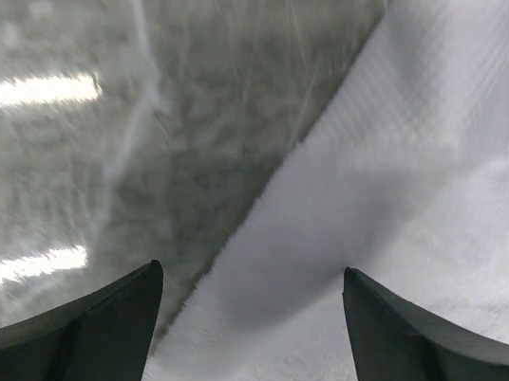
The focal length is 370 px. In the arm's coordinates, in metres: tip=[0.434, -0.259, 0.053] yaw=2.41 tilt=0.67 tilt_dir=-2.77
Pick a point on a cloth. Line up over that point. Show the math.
Cloth: at (473, 146)
Going straight down, the gripper lands at: (236, 253)
Error right in the image ≈ 0.078 m
Error up in the image ≈ 0.050 m
Image right, in the arm's axes = (cos(yaw), sin(yaw)) = (cos(2.41), sin(2.41)) = (-0.744, 0.668)
Image up, in the arm's axes = (-sin(yaw), cos(yaw)) = (-0.668, -0.744)
Move = error right × image right + error up × image up = 0.078 × (-0.744, 0.668) + 0.050 × (-0.668, -0.744) = (-0.091, 0.015) m
New position = tip + move = (0.434, -0.259) + (-0.091, 0.015) = (0.343, -0.244) m
Distance to move = √((-0.091)² + 0.015²) = 0.092 m
Lined up to begin with (within 0.02 m)? 0.092 ≥ 0.02, so no
